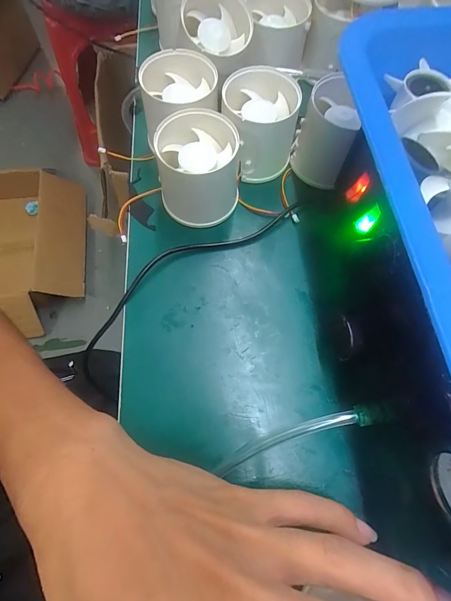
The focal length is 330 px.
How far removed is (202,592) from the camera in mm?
115

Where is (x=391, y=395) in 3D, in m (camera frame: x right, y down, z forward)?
(0.092, 0.053, 0.183)

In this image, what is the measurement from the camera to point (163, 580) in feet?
0.386

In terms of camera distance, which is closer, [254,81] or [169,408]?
[169,408]

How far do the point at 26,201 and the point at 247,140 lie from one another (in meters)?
1.087

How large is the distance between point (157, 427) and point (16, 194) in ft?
3.741

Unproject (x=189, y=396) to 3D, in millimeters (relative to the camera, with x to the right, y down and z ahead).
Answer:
(-21, 57, 194)

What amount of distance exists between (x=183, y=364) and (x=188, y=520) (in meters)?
0.084

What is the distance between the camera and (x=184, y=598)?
114 millimetres

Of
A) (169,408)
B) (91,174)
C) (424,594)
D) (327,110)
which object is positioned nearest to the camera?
(424,594)

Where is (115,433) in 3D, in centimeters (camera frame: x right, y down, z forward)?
(-5.6, 6.8, 16.9)

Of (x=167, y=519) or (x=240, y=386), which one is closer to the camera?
(x=167, y=519)

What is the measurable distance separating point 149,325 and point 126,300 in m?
0.023

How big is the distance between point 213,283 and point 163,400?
0.261 feet

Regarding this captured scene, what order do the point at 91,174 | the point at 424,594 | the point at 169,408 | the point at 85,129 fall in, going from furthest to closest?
the point at 91,174 → the point at 85,129 → the point at 169,408 → the point at 424,594

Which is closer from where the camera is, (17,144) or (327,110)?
(327,110)

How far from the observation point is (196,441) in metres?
0.185

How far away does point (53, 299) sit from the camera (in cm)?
89.9

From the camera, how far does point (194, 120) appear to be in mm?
212

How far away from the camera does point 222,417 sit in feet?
0.625

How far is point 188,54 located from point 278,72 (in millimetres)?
62

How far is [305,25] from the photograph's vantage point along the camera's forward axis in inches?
9.60

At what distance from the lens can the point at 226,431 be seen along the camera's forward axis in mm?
188
